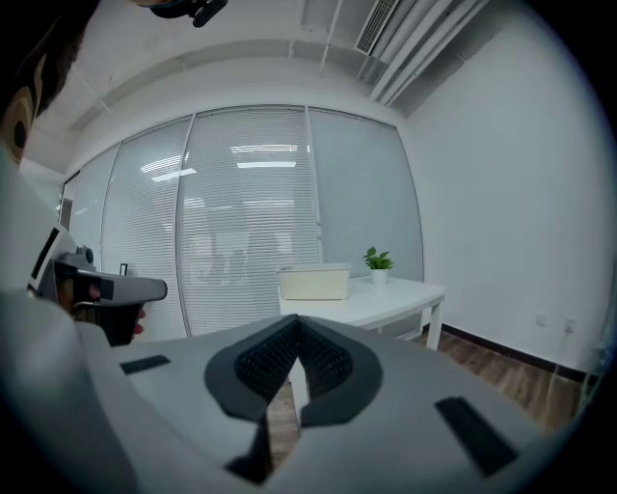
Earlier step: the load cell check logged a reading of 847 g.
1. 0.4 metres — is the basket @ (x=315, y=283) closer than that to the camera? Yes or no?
no
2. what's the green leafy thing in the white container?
a potted plant
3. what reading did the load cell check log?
847 g
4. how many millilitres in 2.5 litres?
2.5 litres is 2500 millilitres.
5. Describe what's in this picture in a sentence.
A fisheye view past a gripper's closed jaws shows an office-like room with a white table holding a pale box and a potted plant, in front of glass panels with blinds.
